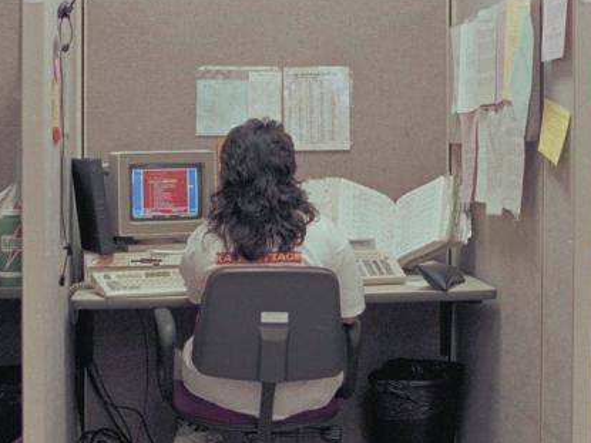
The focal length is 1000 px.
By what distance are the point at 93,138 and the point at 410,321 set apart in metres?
1.11

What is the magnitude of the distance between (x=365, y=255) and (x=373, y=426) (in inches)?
19.6

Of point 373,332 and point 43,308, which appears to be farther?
point 373,332

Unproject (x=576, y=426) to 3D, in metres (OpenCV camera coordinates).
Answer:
(0.58, 0.42, 2.18)

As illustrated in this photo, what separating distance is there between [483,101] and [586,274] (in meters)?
0.63

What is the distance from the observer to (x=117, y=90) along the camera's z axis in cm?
294

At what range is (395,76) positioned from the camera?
3.04 meters

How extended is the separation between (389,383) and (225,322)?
0.79 metres

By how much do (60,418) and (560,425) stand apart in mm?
1150

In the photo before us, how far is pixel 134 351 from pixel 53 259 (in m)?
0.90

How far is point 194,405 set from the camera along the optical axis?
2.39m

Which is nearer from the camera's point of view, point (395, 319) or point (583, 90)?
point (583, 90)

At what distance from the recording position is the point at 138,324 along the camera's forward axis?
3034 mm

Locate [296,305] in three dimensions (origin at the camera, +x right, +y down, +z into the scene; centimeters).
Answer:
(0, 18, 219)

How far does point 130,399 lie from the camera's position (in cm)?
304

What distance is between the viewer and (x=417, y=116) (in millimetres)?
3061

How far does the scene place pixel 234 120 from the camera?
2.98m

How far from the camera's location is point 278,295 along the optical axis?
2176mm

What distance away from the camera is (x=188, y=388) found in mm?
2380

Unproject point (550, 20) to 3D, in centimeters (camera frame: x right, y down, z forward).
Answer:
(55, -44, 222)

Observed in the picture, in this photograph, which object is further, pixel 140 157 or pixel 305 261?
pixel 140 157
